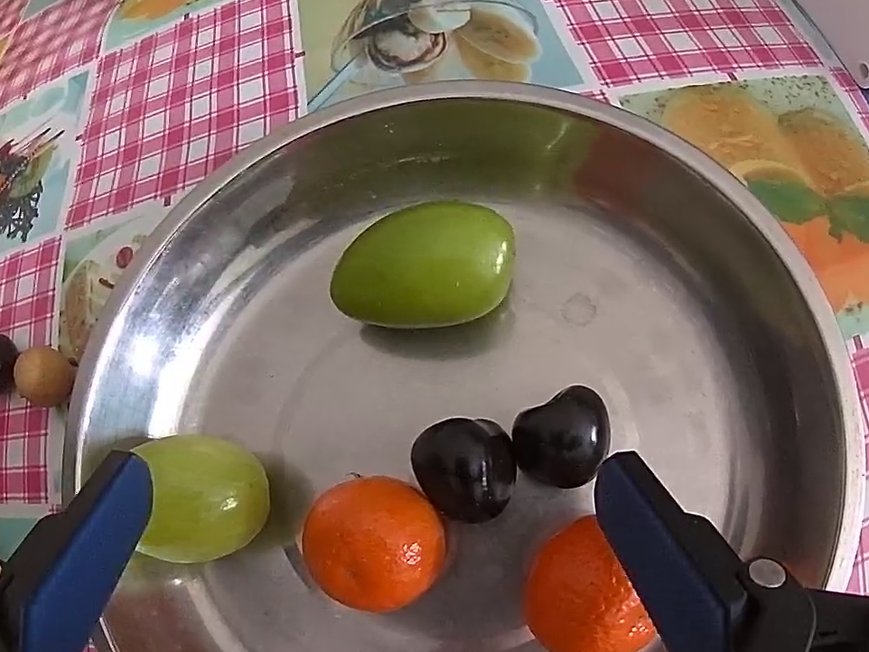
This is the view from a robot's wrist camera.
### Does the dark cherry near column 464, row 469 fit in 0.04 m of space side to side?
Yes

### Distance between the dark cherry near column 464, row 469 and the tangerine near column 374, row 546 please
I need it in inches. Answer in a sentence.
A straight line from the dark cherry near column 464, row 469 to the tangerine near column 374, row 546 would be 1.2 in long.

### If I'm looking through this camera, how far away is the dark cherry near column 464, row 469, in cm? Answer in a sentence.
Relative to the camera, the dark cherry near column 464, row 469 sits at a depth of 13.3 cm.

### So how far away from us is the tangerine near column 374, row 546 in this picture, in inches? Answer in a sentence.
The tangerine near column 374, row 546 is at a depth of 4.9 in.

